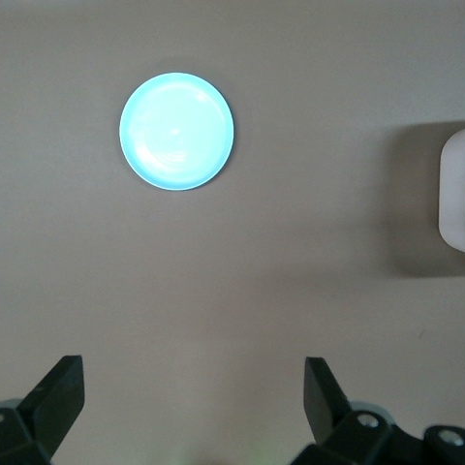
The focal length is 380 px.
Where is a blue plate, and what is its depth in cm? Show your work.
Location: (176, 125)
Endpoints: (176, 73), (176, 189)
Span in the image = 189 - 73 = 116 px
Real span ≈ 18.4 cm
Depth = focal length × real span / span in the image = 380 × 18.4 / 116 = 60.3 cm
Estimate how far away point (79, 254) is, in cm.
65.7
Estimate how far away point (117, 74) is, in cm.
61.2
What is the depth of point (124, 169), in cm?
63.4
